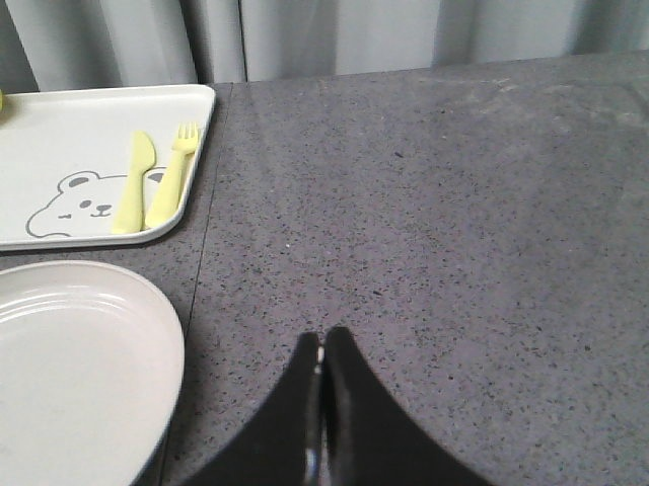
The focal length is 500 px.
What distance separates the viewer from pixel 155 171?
459 mm

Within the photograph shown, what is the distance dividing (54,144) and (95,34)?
0.572 ft

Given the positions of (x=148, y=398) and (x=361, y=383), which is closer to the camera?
(x=361, y=383)

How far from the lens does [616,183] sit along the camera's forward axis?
1.381 feet

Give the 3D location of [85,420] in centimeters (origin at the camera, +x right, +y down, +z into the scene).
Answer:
(-12.9, 10.4, 27.5)

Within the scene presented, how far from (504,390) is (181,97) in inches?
18.25

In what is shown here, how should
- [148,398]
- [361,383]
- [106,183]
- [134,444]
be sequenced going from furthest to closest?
1. [106,183]
2. [148,398]
3. [134,444]
4. [361,383]

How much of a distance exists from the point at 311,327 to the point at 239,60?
0.408 meters

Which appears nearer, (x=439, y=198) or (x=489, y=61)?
(x=439, y=198)

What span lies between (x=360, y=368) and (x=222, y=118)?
19.17 inches

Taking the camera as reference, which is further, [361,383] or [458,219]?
[458,219]

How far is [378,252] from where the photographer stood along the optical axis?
0.368 metres

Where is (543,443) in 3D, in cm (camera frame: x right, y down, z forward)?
(11.2, 10.7, 25.4)

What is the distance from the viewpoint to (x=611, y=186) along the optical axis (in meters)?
0.419

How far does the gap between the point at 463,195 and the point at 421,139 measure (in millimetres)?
99

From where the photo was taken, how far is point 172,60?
59.5 cm

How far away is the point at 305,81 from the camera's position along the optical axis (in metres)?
0.612

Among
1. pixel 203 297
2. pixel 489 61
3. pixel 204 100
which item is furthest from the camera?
pixel 489 61

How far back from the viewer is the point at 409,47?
0.619 m

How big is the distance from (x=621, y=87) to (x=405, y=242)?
14.47 inches

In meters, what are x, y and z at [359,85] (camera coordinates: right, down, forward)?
(0.045, -0.173, 0.595)

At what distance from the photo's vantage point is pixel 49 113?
561 mm

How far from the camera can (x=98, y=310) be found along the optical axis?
329 millimetres
